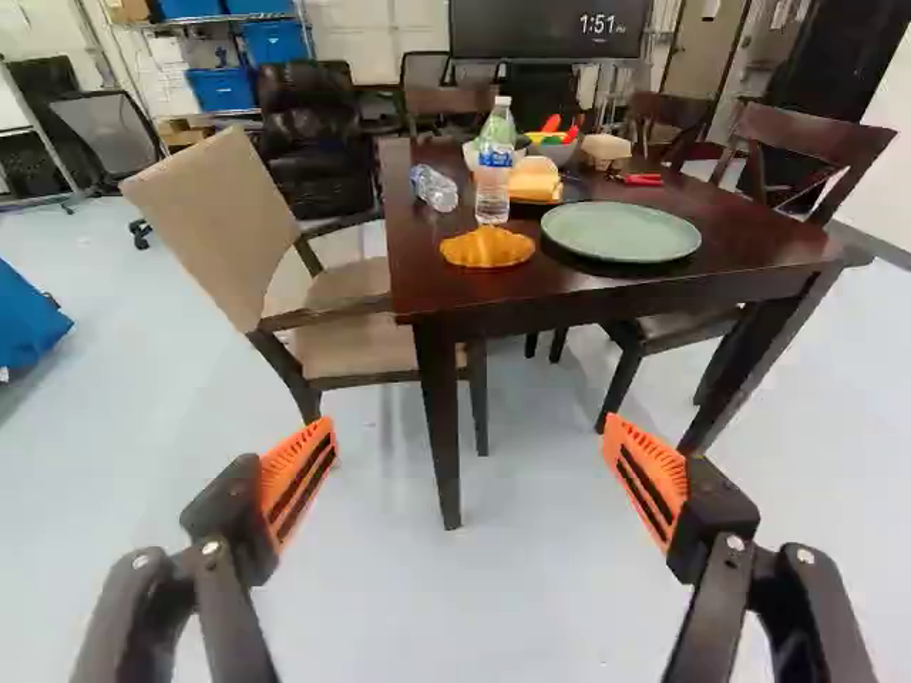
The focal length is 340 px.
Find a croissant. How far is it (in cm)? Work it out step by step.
Pixel: (486, 248)
Opposite edges: (440, 246), (534, 246)
Span in pixels = 534 - 440 = 94 px
Actual span ≈ 14.1 cm
Distance = focal length × actual span / span in pixels = 340 × 14.1 / 94 = 51.0 cm
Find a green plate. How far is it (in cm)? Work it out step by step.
Pixel: (608, 231)
Opposite edges: (542, 223), (701, 241)
Span in pixels = √((701 - 542)² + (241 - 223)²) = 160 px
Actual span ≈ 25.1 cm
Distance = focal length × actual span / span in pixels = 340 × 25.1 / 160 = 53.3 cm
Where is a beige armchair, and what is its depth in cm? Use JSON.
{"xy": [209, 199], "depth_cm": 58.9}
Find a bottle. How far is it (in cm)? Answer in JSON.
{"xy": [434, 188], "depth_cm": 65.7}
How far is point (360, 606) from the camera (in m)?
0.768
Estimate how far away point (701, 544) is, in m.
0.109
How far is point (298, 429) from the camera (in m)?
1.137
